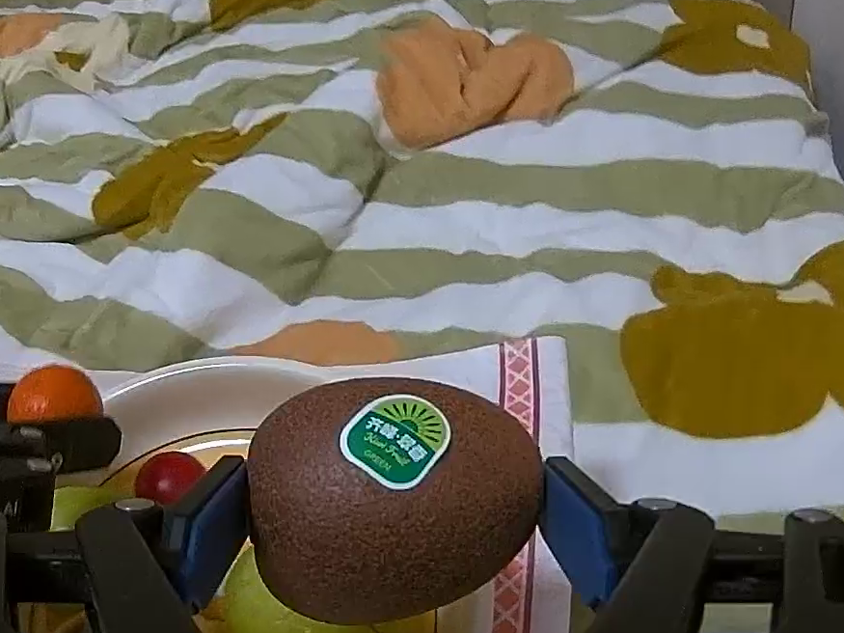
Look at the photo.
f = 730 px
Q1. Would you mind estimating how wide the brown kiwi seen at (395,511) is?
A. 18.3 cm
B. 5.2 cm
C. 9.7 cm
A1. B. 5.2 cm

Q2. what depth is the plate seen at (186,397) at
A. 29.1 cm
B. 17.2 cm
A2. A. 29.1 cm

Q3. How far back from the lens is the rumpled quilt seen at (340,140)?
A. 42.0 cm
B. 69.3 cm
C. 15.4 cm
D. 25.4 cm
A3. B. 69.3 cm

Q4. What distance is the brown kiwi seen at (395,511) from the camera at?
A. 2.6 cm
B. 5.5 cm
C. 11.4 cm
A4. C. 11.4 cm

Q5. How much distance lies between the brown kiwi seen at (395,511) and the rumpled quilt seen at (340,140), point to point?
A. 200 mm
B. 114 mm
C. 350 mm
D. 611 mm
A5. D. 611 mm

